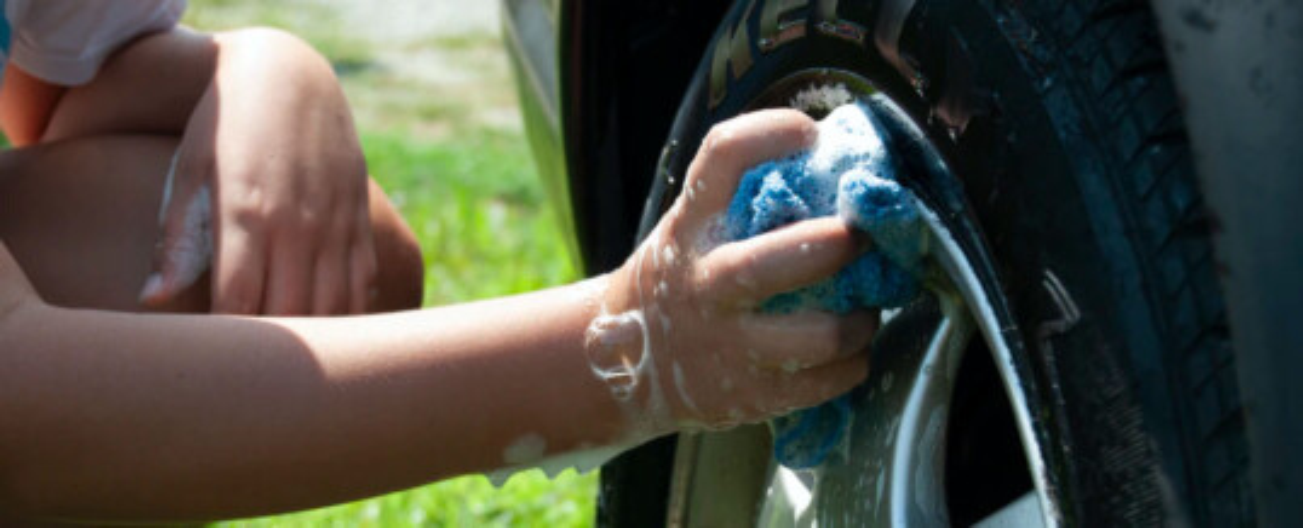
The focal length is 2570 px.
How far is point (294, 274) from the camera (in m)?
1.332
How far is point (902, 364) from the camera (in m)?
1.146
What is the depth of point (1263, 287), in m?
0.881
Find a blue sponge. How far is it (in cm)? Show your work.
Location: (865, 279)
Endpoints: (817, 463), (846, 105)
Span in pixels = sqrt((846 - 817)^2 + (463 - 105)^2) = 359 px
Real span: about 15.0 cm
Depth = focal length * real span / span in pixels = 2570 * 15.0 / 359 = 107.4 cm
